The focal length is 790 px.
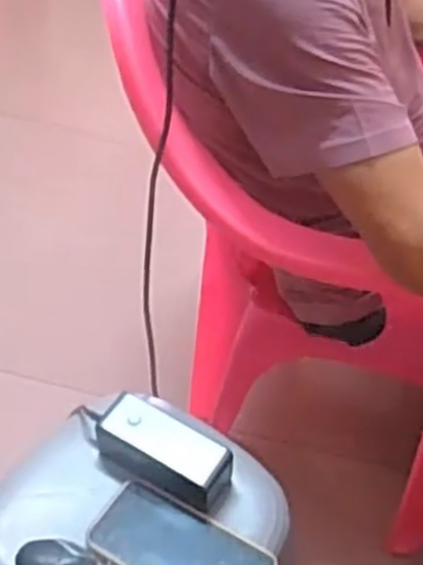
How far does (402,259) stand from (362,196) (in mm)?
63

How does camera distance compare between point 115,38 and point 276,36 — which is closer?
point 276,36

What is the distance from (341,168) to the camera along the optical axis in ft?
2.16

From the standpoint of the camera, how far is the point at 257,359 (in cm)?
101.3

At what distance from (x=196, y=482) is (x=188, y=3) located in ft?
1.42

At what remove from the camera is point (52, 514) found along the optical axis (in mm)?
775

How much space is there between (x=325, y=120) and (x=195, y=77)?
142 millimetres

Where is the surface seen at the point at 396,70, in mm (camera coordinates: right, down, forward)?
(201, -230, 835)

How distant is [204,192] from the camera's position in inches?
30.92

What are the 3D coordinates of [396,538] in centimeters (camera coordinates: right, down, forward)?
(23.0, 31.6, 98.1)

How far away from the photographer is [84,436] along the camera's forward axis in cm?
82.3

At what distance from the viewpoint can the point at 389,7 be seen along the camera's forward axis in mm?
825

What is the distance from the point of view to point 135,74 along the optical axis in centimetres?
71.5

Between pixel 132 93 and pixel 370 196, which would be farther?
pixel 132 93

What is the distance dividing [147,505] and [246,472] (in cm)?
10.0

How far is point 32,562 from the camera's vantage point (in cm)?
73.0

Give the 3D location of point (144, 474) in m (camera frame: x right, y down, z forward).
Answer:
(-0.063, 0.183, 0.772)

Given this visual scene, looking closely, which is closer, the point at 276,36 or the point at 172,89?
the point at 276,36

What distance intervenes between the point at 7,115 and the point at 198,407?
1.03 metres

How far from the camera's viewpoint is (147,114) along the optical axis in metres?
0.73

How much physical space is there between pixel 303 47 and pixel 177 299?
86.2 cm
